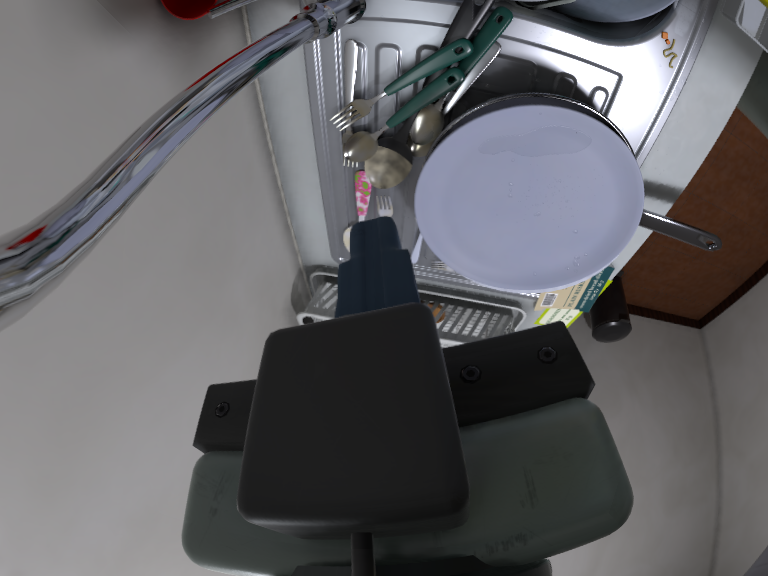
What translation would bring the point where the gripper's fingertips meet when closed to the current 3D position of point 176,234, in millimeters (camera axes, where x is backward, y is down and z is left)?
(-126, -32, 203)

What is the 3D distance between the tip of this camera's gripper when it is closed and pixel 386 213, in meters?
0.360

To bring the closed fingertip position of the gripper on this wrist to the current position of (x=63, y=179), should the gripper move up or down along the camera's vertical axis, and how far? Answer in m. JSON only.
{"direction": "up", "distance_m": 0.052}

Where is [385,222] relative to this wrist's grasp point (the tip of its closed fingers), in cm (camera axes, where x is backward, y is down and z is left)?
(1.6, -0.7, -0.3)

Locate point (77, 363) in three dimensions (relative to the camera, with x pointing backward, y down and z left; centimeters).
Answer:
(-17.4, 5.8, 23.6)

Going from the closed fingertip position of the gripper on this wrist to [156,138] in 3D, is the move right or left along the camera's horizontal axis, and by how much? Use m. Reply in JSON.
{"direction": "left", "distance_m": 0.083}

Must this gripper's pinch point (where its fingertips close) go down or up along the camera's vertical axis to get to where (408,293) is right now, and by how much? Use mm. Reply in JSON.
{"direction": "down", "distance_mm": 23}

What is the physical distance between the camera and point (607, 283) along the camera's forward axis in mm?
523

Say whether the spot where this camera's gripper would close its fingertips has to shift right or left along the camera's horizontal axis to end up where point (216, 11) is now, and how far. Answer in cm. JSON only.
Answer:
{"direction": "left", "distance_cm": 12.2}

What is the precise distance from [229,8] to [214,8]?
12 millimetres

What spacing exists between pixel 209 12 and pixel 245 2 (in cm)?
3.0

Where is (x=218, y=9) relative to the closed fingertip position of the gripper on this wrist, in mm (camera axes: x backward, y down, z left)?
(-7, -186, 121)

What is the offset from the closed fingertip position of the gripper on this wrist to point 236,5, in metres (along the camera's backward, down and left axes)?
(-0.014, -0.195, 0.110)

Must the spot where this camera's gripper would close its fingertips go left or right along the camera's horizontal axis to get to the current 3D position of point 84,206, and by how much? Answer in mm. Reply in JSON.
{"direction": "left", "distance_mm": 88}

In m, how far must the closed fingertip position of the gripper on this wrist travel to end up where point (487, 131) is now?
0.213

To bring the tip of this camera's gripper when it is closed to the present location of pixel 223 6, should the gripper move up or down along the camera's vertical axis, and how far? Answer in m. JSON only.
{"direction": "up", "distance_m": 0.190}

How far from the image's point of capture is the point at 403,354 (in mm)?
49

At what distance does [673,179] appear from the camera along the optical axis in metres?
0.316

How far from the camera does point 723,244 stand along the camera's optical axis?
47.66 inches
